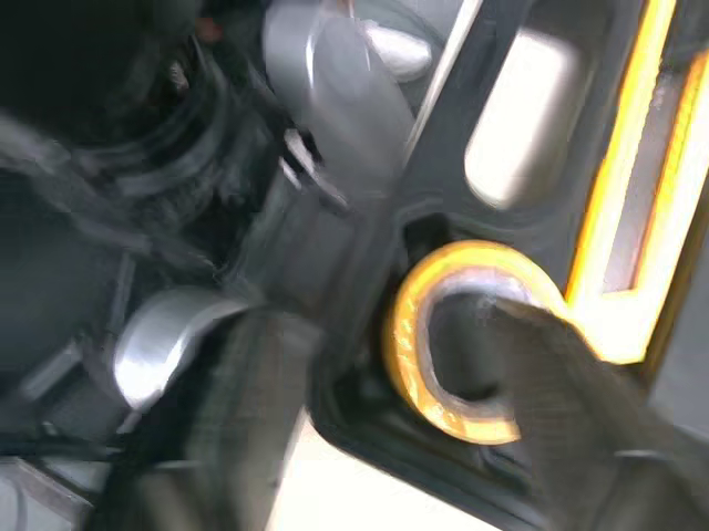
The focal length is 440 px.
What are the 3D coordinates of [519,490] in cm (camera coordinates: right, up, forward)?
(4.1, -5.6, 10.8)

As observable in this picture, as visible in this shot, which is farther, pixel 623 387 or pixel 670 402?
pixel 670 402

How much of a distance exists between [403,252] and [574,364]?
6.7cm

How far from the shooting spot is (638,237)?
0.407 feet

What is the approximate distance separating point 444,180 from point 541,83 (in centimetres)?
5.9

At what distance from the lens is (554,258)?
0.126 meters

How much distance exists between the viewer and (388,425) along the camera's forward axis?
0.380ft

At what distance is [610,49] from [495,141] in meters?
0.046

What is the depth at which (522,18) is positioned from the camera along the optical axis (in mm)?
149

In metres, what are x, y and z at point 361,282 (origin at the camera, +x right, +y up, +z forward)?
(0.002, -0.004, 0.123)

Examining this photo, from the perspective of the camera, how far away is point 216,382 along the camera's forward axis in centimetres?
6.2

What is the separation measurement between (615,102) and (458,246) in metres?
0.073

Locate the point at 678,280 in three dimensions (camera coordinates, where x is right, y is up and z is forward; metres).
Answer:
(0.089, -0.004, 0.118)

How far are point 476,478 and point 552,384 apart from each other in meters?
0.053

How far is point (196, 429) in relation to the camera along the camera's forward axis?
5.7 cm

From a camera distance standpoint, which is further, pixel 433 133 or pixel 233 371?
pixel 433 133

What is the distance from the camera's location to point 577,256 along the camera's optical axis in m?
0.123

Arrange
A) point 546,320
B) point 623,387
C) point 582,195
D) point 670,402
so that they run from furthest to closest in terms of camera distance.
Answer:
1. point 582,195
2. point 670,402
3. point 546,320
4. point 623,387

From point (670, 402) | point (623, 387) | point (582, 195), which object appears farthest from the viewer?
point (582, 195)

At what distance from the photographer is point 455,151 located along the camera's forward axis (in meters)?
0.134

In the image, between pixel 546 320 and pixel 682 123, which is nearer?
pixel 546 320

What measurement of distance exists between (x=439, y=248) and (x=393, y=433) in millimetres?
53

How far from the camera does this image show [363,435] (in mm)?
115
